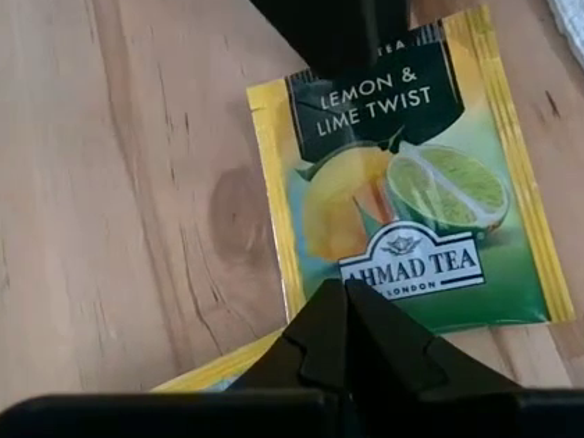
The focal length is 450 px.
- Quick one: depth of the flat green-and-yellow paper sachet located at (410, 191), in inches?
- 4.3 inches
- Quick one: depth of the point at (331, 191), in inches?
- 4.6 inches
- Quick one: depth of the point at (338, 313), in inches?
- 3.3 inches
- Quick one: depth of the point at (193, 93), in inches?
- 5.5 inches
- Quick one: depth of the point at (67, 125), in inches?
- 6.0 inches
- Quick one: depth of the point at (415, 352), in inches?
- 2.7 inches
